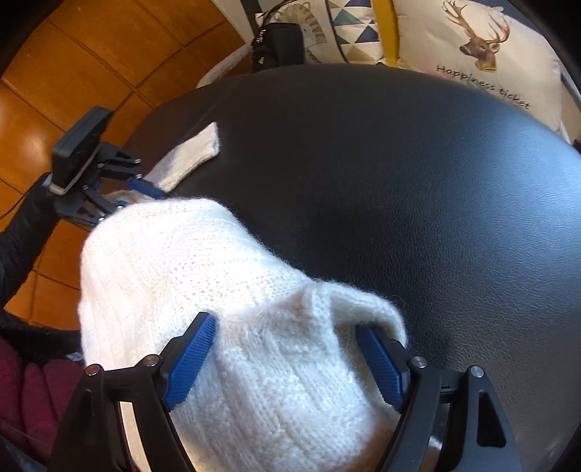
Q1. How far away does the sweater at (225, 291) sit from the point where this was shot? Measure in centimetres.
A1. approximately 12.6 cm

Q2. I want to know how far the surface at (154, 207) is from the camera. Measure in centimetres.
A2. approximately 17.3 cm

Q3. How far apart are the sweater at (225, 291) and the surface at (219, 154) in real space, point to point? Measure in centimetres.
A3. approximately 21.5 cm

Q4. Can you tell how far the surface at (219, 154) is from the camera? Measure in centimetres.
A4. approximately 26.8 cm

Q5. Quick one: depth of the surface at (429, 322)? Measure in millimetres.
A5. approximately 114 mm

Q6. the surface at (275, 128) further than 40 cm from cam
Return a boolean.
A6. false

